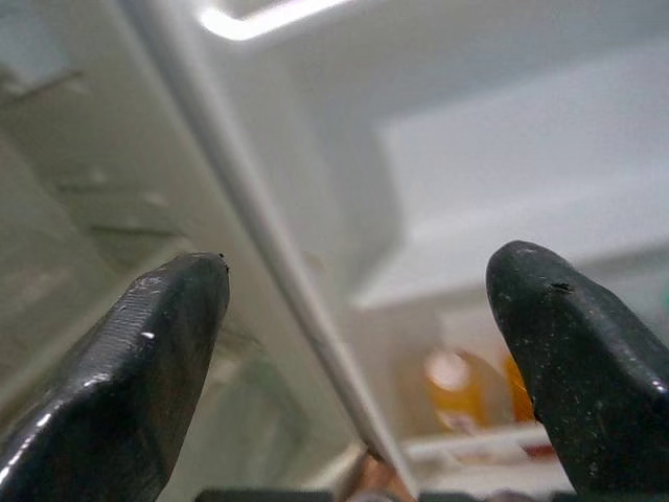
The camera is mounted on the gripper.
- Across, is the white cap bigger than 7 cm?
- nope
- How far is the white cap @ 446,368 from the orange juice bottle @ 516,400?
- 9 cm
